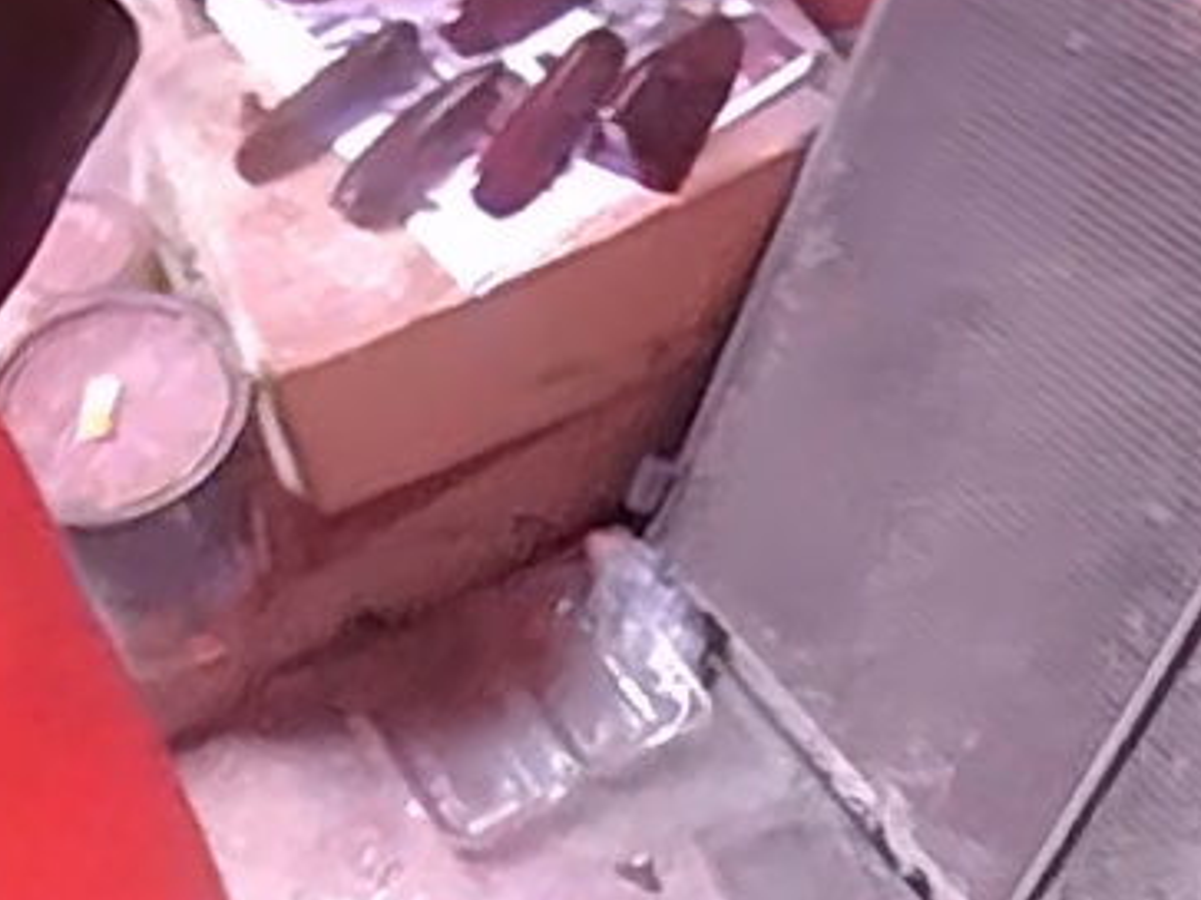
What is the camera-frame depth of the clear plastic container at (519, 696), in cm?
145.5
